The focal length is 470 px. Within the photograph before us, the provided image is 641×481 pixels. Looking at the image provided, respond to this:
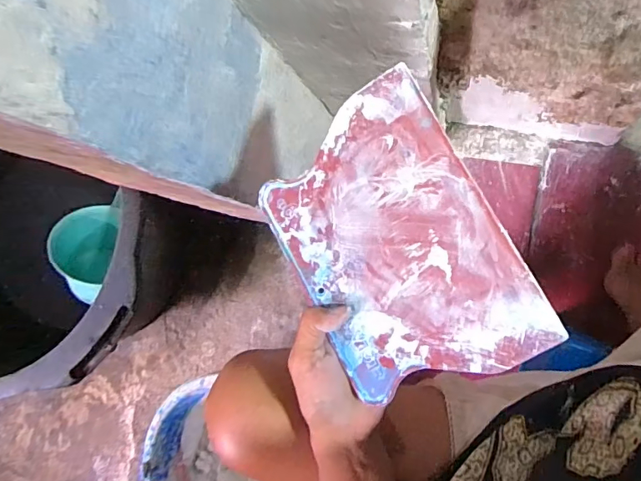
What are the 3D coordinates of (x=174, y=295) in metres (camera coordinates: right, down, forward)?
(-0.268, 0.104, 0.953)

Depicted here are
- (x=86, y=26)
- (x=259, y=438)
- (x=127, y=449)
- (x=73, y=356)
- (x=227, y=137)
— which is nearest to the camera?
(x=86, y=26)

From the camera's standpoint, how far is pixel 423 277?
0.310 metres

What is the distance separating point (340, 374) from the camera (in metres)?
0.327

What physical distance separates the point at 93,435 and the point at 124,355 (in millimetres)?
173

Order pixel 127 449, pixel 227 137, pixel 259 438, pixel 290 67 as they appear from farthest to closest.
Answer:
pixel 127 449
pixel 290 67
pixel 227 137
pixel 259 438

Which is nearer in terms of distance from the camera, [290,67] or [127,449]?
[290,67]

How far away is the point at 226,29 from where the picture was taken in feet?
1.473

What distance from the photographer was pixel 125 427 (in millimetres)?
968

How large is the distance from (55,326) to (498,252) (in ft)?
2.748

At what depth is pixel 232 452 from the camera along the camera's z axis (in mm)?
394

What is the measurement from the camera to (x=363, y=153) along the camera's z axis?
330 mm

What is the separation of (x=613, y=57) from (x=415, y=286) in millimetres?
386

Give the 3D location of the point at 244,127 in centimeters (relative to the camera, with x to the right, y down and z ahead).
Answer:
(-7.5, -11.7, 51.3)

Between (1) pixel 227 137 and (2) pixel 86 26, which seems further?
(1) pixel 227 137

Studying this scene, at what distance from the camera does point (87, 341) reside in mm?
732

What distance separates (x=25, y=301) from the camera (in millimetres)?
855

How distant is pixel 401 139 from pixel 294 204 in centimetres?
9.1

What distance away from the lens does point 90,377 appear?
1001 millimetres

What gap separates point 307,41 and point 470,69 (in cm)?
22.1

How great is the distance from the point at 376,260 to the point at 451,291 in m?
0.056

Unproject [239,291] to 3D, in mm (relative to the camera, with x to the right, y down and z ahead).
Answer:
(-144, 96, 913)

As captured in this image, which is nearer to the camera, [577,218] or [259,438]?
[259,438]
